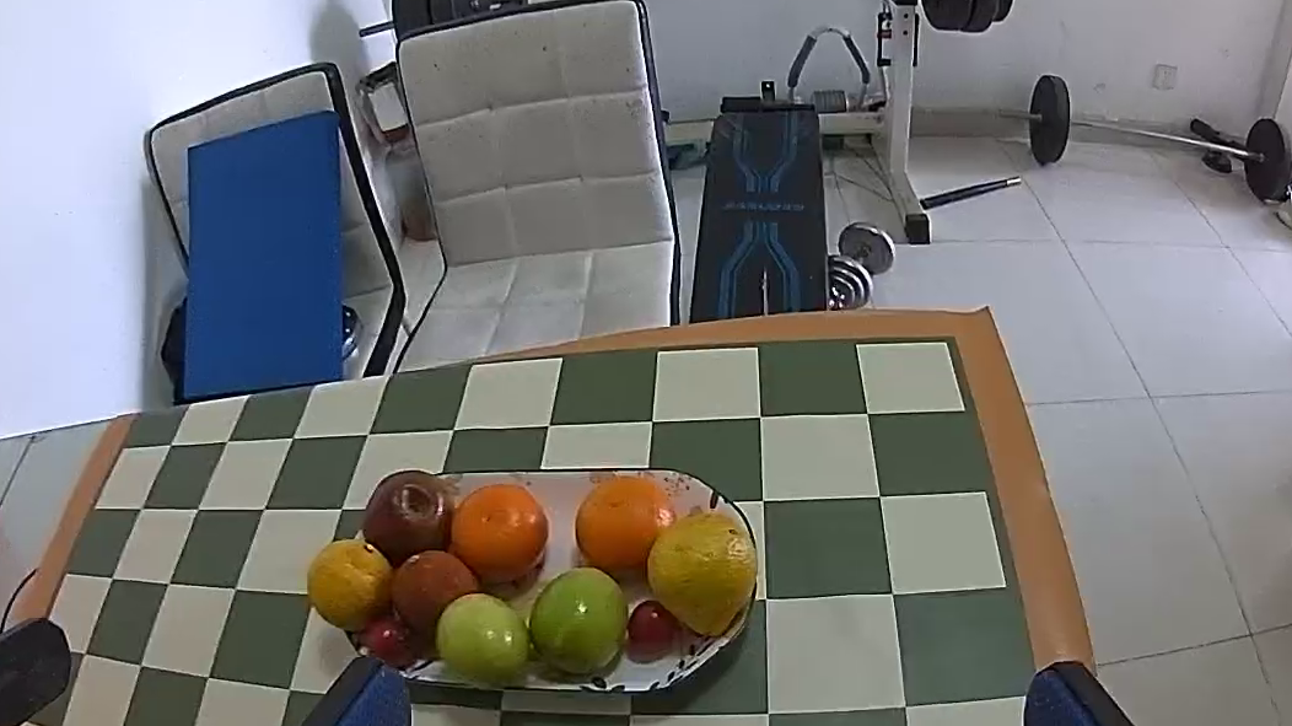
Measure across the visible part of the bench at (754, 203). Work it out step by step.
True span ~ 29.9 cm
Edges: (701, 203), (825, 203)
Apparent span = 825 - 701 = 124 px
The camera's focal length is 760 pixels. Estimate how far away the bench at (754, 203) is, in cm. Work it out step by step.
Distance from the camera = focal length * true span / apparent span = 760 * 29.9 / 124 = 183.3 cm
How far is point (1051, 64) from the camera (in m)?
2.099
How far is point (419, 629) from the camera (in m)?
0.429
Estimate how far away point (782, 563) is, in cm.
49.1
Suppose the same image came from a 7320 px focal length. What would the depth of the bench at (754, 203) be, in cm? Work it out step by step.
Distance from the camera = focal length * true span / apparent span = 7320 * 29.9 / 124 = 1765.1 cm
